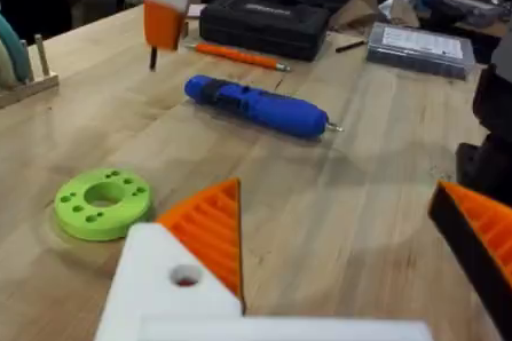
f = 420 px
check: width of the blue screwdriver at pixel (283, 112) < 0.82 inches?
nope

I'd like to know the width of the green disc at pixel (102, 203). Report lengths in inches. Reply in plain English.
It measures about 3.4 inches.

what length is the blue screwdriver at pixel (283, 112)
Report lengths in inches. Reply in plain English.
8.7 inches end to end.

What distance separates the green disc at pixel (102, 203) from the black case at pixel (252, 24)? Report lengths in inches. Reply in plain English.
Estimated: 19.4 inches.

